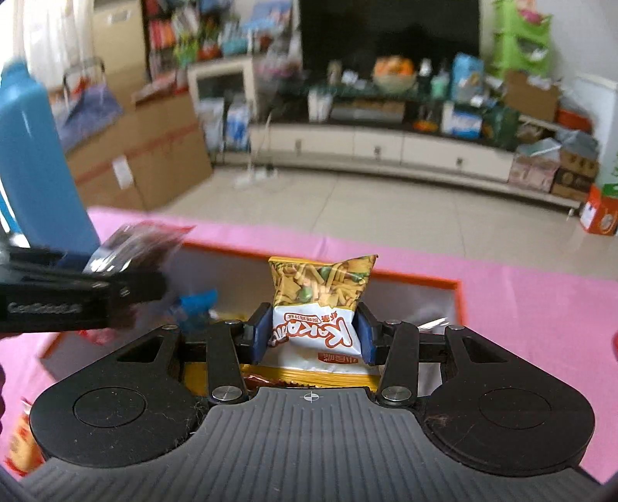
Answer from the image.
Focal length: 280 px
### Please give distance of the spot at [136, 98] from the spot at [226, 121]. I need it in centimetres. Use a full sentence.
The spot at [226, 121] lies at a distance from the spot at [136, 98] of about 71 centimetres.

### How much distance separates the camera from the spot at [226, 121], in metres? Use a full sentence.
Seen from the camera, the spot at [226, 121] lies at a depth of 1.54 metres.

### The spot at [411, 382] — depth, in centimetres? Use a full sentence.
The z-distance from the camera to the spot at [411, 382] is 6 centimetres.

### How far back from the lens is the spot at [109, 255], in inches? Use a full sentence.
In camera coordinates, the spot at [109, 255] has a depth of 6 inches.

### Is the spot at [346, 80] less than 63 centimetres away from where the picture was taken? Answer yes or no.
no

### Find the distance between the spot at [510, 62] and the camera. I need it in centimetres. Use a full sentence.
The depth of the spot at [510, 62] is 107 centimetres.

